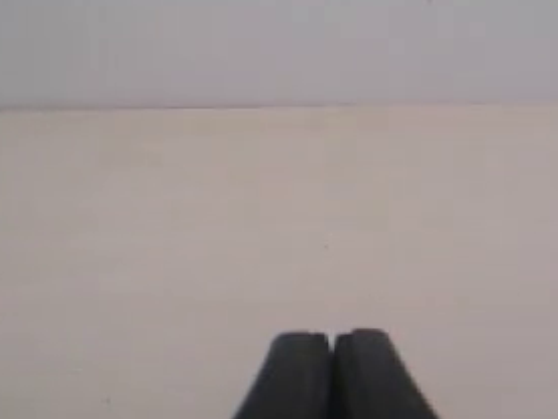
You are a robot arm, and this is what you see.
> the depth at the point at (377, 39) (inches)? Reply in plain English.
The point at (377, 39) has a depth from the camera of 26.7 inches.
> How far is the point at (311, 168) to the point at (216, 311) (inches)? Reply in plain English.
A straight line from the point at (311, 168) to the point at (216, 311) would be 6.0 inches long.
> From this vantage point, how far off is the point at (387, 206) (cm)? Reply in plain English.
In camera coordinates, the point at (387, 206) has a depth of 59.6 centimeters.
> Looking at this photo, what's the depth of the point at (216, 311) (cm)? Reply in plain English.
The camera is separated from the point at (216, 311) by 51.6 centimeters.
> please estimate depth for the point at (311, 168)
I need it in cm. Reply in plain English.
The point at (311, 168) appears at a camera distance of 63.5 centimeters.
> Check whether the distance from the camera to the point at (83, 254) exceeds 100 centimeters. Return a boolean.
false
